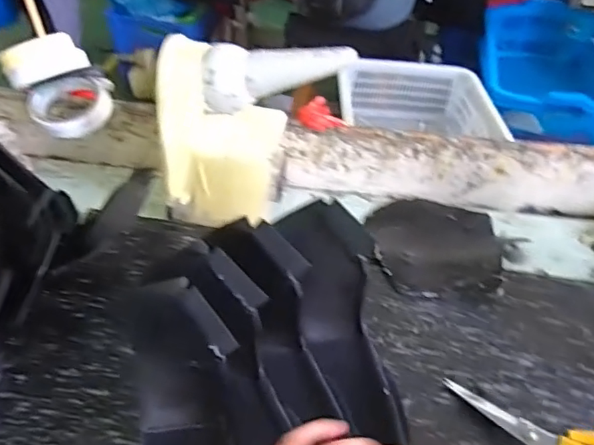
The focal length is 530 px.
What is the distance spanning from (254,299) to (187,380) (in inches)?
2.99

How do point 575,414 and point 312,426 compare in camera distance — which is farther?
point 575,414

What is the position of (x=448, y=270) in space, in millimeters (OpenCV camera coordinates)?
(159, 51, 555)

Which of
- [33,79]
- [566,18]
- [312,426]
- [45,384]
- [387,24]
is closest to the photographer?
[312,426]

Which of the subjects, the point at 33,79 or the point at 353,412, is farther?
the point at 33,79

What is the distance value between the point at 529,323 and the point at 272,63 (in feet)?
1.20

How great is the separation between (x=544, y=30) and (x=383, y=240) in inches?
68.20

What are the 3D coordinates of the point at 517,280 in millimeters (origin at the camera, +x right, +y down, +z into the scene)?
(237, 62, 567)

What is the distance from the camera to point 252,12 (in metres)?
2.34

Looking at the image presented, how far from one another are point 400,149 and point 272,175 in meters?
0.17

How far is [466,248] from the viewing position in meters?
0.58

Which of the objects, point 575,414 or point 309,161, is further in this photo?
point 309,161

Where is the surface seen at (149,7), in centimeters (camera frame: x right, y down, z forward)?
(-62.2, -90.5, 222.6)

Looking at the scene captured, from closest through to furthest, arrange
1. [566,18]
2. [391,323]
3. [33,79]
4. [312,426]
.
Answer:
[312,426], [391,323], [33,79], [566,18]

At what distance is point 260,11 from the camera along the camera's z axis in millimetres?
2426

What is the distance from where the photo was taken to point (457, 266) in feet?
1.82

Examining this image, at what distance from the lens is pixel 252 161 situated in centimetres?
55.7

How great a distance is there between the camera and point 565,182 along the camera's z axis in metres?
0.65

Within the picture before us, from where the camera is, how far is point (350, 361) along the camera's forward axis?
428 millimetres

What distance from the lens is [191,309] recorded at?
35.7 cm

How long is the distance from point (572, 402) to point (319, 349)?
236 mm

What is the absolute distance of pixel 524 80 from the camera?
79.23 inches

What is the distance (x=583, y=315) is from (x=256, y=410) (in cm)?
35.3
